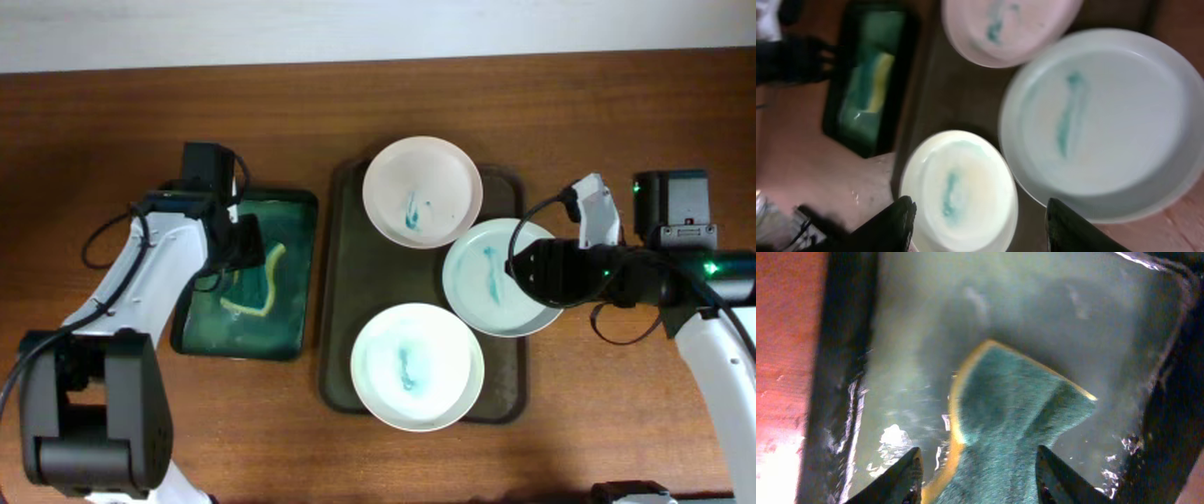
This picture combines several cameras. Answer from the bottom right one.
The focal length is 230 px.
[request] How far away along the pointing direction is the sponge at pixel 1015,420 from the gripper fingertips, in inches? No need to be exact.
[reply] about 2 inches
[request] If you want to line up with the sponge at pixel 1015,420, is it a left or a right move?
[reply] right
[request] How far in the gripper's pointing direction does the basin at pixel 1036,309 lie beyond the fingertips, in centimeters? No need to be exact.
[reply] about 7 centimeters
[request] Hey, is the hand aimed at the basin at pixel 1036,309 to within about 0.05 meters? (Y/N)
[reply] N
